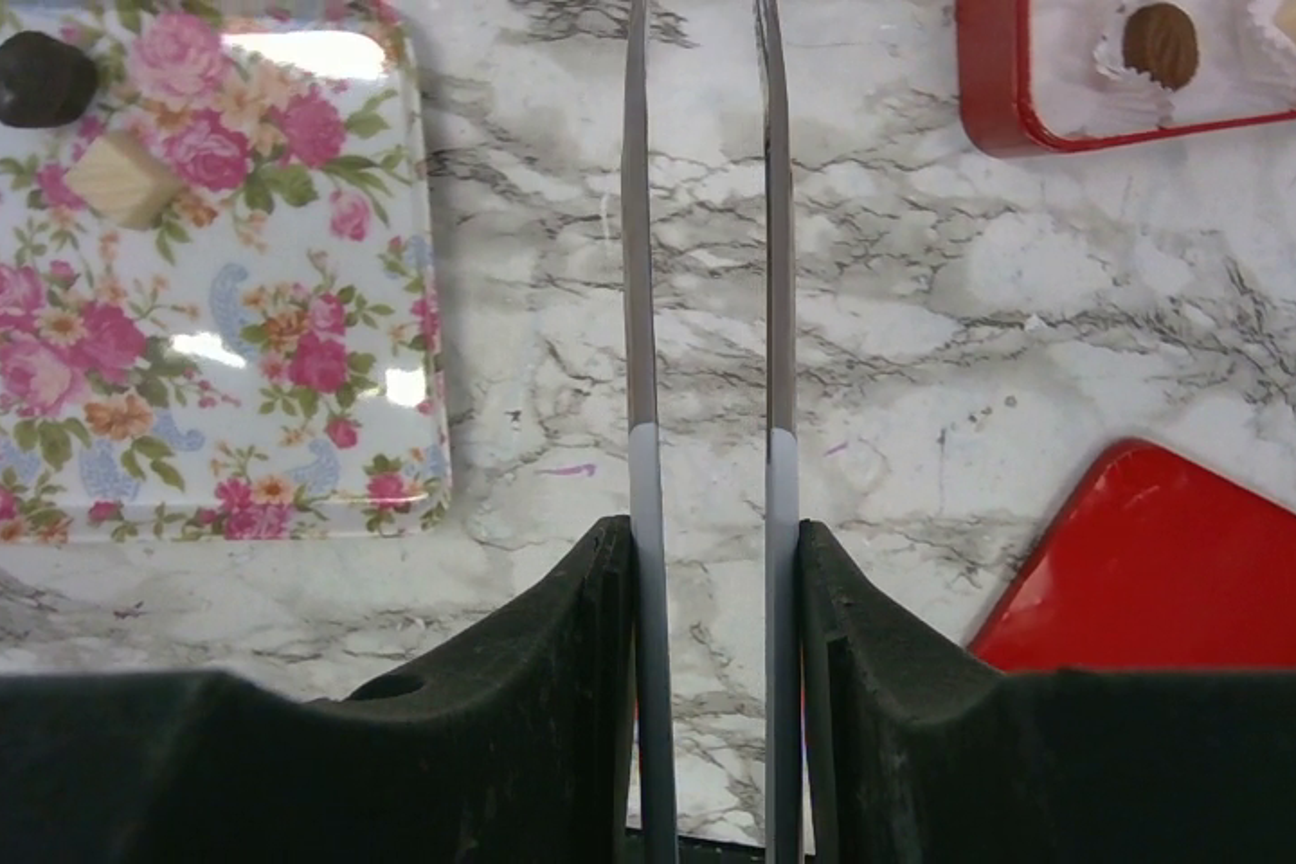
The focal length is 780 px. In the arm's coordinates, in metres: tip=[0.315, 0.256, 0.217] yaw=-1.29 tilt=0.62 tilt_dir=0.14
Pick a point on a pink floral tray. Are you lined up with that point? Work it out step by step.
Pink floral tray: at (211, 351)
Where the gripper would land, going straight down: (695, 363)
Gap right in the picture ≈ -0.198 m
Gap up in the picture ≈ 0.012 m
Picture right, in the arm's axes = (cos(yaw), sin(yaw)) = (cos(-1.29), sin(-1.29)) = (0.277, -0.961)
Picture up, in the arm's axes = (-sin(yaw), cos(yaw)) = (0.961, 0.277)
Move = gap right × picture right + gap up × picture up = -0.198 × (0.277, -0.961) + 0.012 × (0.961, 0.277) = (-0.043, 0.194) m
Target = tip + move = (0.315, 0.256) + (-0.043, 0.194) = (0.272, 0.450) m
Distance to move = √((-0.043)² + 0.194²) = 0.199 m
Lined up (within 0.02 m)? 0.199 ≥ 0.02, so no
